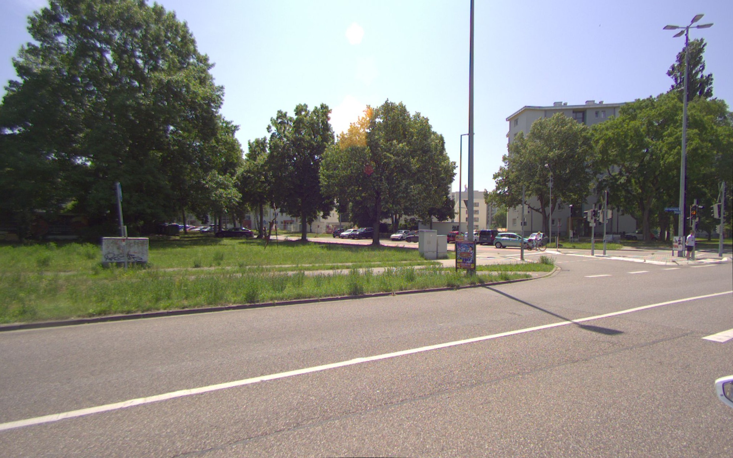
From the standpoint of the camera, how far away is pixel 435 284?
10263mm

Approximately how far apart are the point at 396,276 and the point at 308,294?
318 centimetres

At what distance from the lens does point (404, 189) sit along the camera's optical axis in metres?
27.0

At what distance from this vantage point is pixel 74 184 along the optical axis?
27500mm

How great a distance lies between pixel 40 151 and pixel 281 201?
18.0m

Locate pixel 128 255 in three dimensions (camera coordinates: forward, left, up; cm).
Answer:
(1417, 909, -85)

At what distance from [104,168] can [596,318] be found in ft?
122

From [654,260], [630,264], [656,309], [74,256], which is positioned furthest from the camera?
[654,260]

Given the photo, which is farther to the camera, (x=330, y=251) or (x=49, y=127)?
(x=49, y=127)

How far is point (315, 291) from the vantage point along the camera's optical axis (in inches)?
340

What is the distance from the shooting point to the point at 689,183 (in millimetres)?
44902

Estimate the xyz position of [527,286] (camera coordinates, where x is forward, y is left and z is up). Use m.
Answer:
(10.41, -4.37, -1.46)

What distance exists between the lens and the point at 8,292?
732 cm

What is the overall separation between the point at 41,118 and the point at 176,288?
3096cm

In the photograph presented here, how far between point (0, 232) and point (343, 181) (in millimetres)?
31159

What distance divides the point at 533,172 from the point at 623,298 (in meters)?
51.0

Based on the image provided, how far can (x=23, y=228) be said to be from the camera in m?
35.6

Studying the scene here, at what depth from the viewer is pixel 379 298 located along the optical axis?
27.8ft

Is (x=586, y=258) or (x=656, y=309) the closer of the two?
(x=656, y=309)

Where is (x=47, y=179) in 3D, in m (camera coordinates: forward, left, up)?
(26.64, 22.79, 3.59)

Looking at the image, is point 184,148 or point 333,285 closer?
point 333,285

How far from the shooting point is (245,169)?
4360 cm

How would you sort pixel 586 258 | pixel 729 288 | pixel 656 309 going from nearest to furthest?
pixel 656 309 < pixel 729 288 < pixel 586 258
